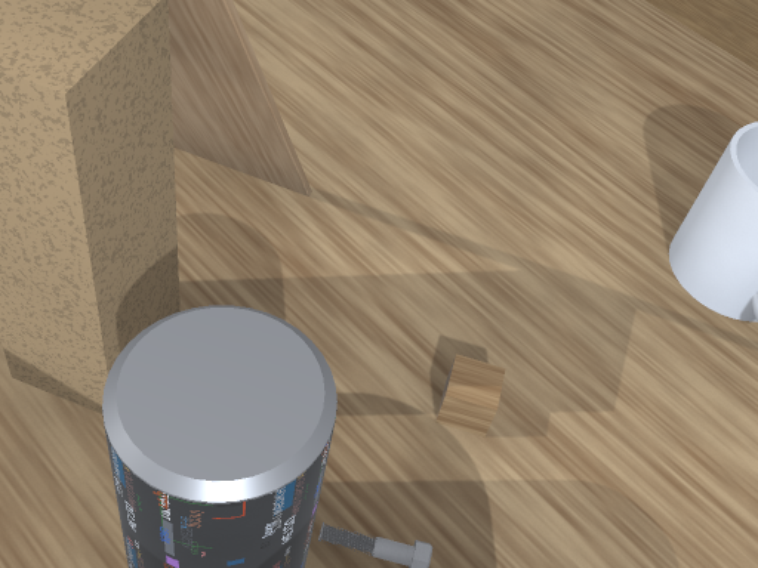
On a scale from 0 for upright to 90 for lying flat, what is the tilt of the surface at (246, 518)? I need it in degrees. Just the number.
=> 0
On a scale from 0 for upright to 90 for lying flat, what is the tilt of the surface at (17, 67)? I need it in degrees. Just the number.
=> 89
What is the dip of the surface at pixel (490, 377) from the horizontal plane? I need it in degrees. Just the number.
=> 0
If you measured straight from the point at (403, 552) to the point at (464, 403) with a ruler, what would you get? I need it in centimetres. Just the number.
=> 7.0
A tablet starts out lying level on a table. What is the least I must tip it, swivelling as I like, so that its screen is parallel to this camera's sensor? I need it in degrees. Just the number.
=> 41
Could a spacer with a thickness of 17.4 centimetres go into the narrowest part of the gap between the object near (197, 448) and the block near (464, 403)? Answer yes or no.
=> no
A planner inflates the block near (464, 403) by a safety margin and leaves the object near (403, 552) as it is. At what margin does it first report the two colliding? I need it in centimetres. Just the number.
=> 6.0
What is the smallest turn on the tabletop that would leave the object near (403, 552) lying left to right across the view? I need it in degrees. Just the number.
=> 12
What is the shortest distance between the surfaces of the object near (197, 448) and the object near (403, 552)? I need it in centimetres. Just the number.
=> 0.5
